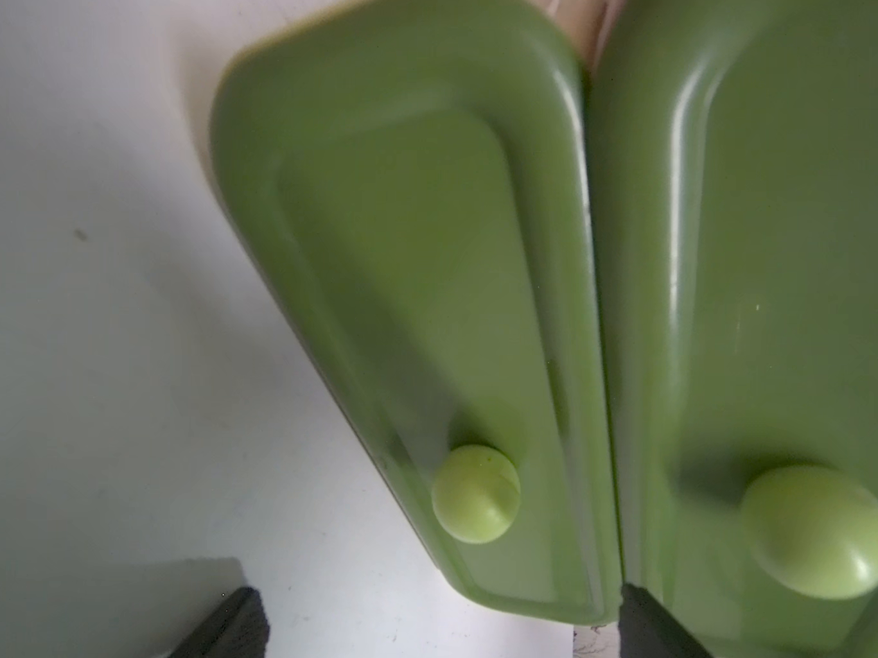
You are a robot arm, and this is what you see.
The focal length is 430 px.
What tool-frame translation puts the tip on the round knob near (819, 532)? Reply in plain English.
7.0 centimetres right, 2.4 centimetres up and 0.2 centimetres back in the hand's frame.
